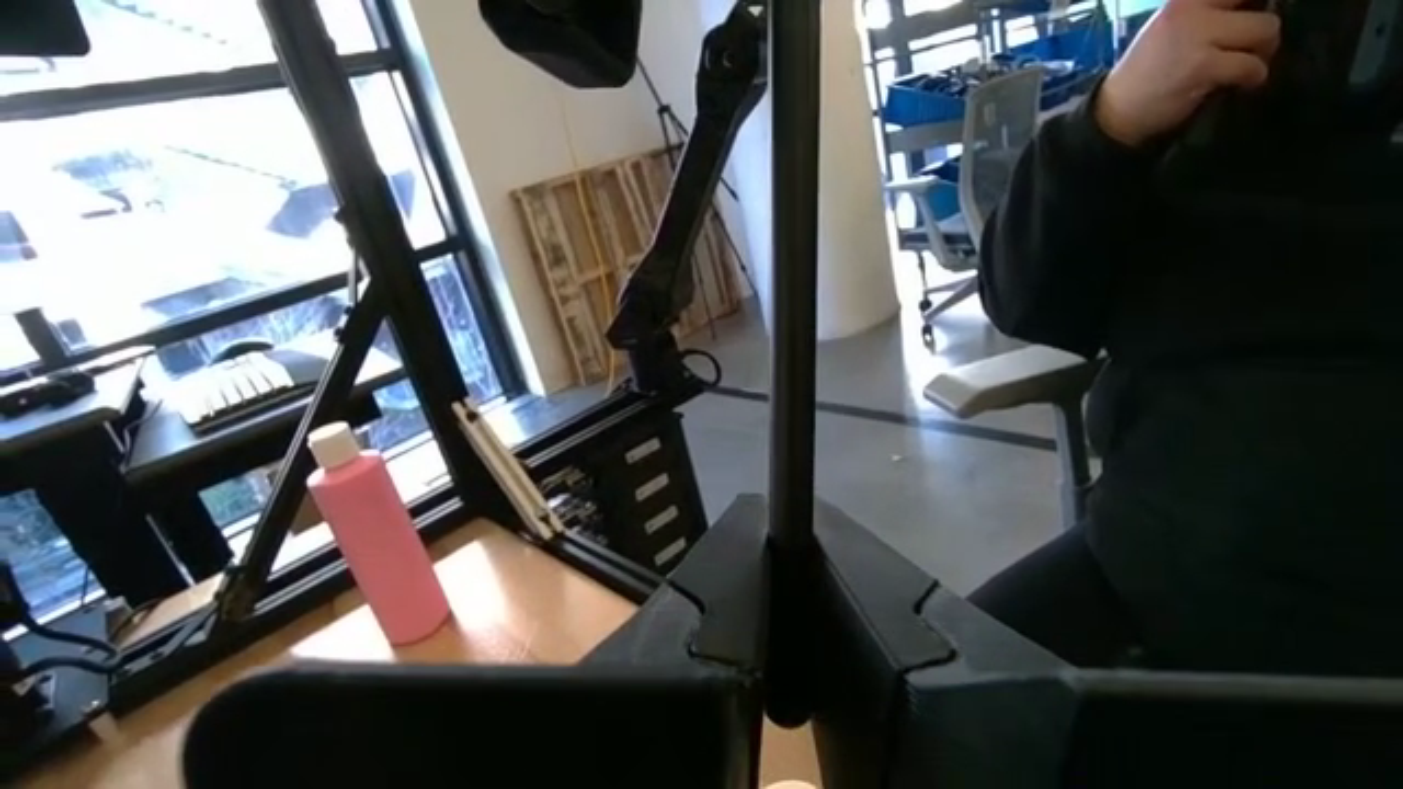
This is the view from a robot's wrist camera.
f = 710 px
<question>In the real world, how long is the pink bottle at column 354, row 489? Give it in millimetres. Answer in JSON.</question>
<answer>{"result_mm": 166}</answer>
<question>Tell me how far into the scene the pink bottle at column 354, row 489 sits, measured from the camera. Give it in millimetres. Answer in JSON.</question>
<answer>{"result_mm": 469}</answer>
